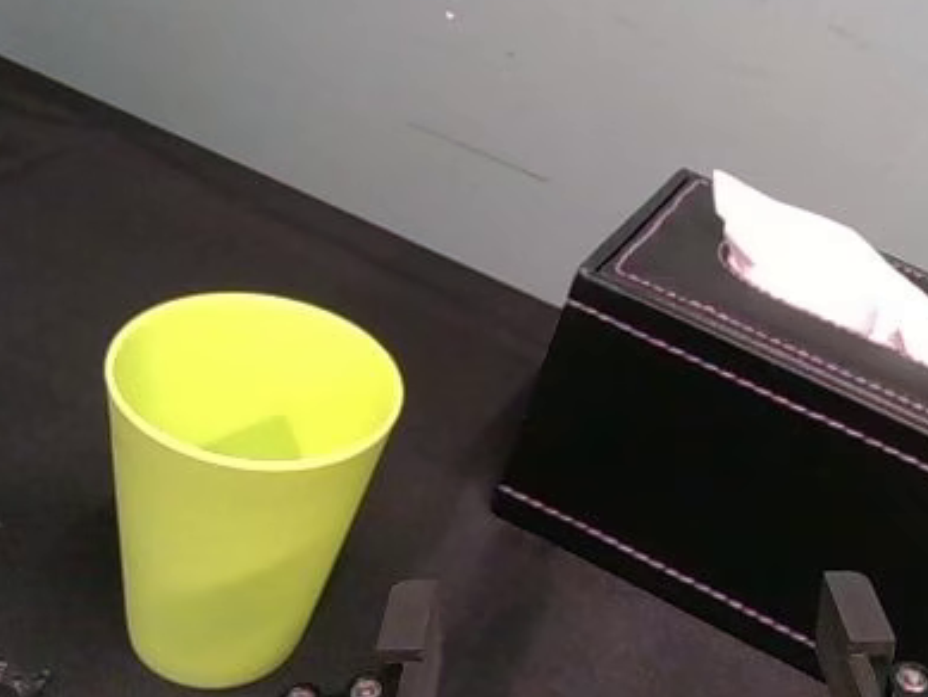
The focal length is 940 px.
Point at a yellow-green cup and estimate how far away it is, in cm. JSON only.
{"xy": [244, 480], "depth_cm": 18.6}
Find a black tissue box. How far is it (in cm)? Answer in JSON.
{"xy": [871, 447], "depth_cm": 25.7}
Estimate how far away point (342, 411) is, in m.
0.236
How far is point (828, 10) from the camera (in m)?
0.594
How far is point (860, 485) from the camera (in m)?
0.262
